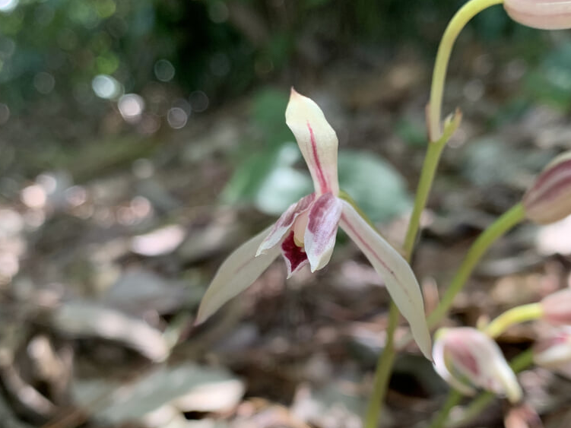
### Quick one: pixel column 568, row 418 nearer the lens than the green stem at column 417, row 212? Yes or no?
no

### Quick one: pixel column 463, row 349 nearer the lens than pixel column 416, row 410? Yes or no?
yes

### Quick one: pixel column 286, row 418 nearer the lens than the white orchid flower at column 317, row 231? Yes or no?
no

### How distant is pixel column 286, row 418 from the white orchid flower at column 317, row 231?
about 72 mm

